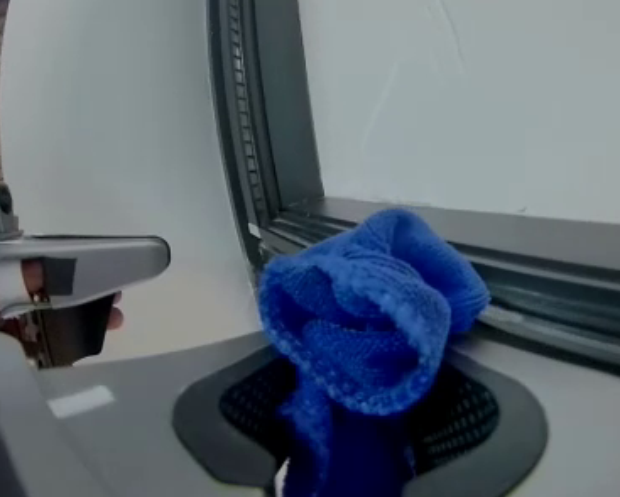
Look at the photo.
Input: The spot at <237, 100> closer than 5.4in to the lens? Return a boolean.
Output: false
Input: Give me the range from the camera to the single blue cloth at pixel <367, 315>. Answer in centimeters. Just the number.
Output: 7.8
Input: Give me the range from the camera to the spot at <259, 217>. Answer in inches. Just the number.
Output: 11.1
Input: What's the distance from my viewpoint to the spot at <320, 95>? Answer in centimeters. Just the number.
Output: 25.4
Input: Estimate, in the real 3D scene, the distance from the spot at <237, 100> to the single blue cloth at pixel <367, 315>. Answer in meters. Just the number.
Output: 0.257
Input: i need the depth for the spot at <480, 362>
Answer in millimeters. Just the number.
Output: 67
